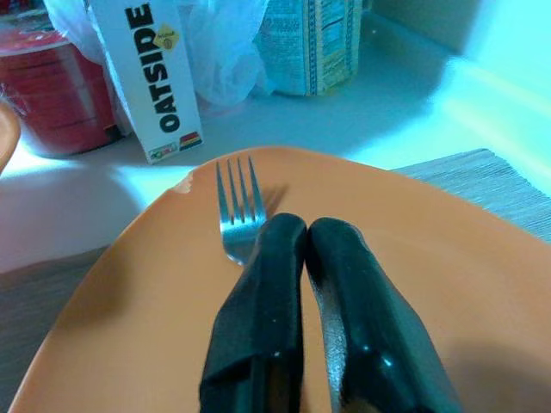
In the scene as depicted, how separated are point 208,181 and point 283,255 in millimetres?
132

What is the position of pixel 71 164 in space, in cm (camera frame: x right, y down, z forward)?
(-15.5, -3.1, 25.9)

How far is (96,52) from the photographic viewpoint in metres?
0.21

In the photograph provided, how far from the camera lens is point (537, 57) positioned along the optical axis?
21.1cm

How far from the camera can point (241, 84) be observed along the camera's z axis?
0.854 feet

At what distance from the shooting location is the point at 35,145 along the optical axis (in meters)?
0.25

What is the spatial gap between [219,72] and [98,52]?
2.97 inches

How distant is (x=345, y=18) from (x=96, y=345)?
28.5cm

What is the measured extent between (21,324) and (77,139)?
0.14 meters

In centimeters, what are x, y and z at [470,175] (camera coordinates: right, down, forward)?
(11.6, -1.9, 20.9)

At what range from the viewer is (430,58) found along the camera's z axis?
290mm

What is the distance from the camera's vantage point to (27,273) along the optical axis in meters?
0.18

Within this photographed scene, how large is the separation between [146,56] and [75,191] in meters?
0.10

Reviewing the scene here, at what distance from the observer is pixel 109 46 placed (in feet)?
0.63

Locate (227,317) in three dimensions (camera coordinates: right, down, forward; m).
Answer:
(-0.010, 0.021, 0.067)

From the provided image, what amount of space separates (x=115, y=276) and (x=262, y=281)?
12.0 cm

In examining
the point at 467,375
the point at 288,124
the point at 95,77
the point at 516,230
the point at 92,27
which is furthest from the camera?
the point at 288,124

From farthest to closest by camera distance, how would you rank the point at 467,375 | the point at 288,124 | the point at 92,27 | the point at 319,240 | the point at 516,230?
the point at 288,124, the point at 92,27, the point at 516,230, the point at 467,375, the point at 319,240

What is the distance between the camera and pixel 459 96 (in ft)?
0.87

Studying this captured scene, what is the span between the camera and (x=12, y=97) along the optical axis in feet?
0.73

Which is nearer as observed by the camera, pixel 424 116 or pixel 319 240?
pixel 319 240

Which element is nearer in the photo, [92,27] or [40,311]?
[40,311]

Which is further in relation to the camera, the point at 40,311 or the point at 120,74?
the point at 120,74
